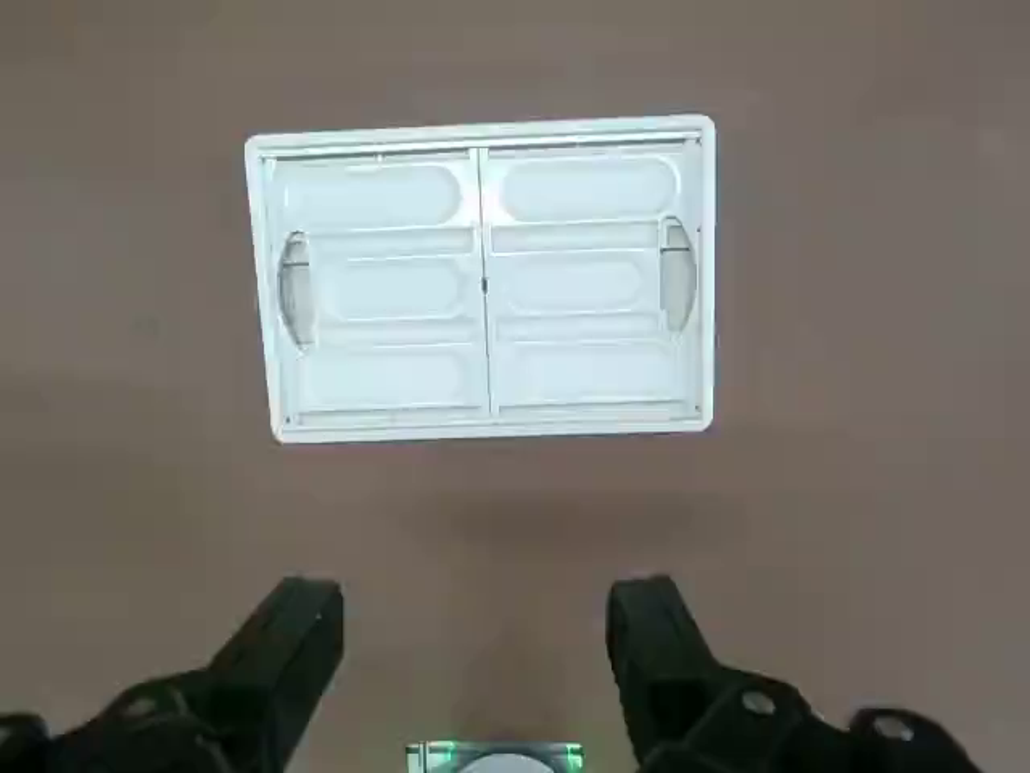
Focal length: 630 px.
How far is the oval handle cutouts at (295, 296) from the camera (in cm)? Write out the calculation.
Real span ≈ 10.3 cm
Edges: (289, 238), (301, 348)
Span in pixels = √((301 - 289)² + (348 - 238)²) = 111 px
Distance = focal length · real span / span in pixels = 630 · 10.3 / 111 = 58.5 cm
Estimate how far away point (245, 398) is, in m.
0.628
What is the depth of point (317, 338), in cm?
59.0
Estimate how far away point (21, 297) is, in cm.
61.6
